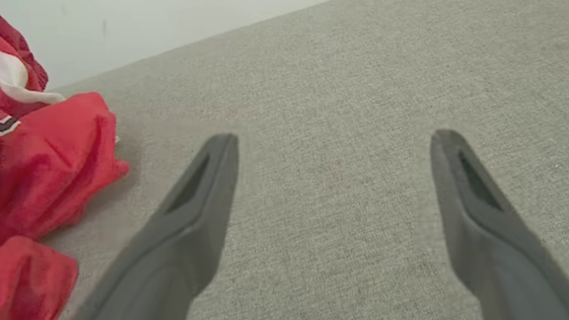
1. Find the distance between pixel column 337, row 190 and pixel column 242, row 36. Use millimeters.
Approx. 246 mm.
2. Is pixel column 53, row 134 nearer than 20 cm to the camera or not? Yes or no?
No.
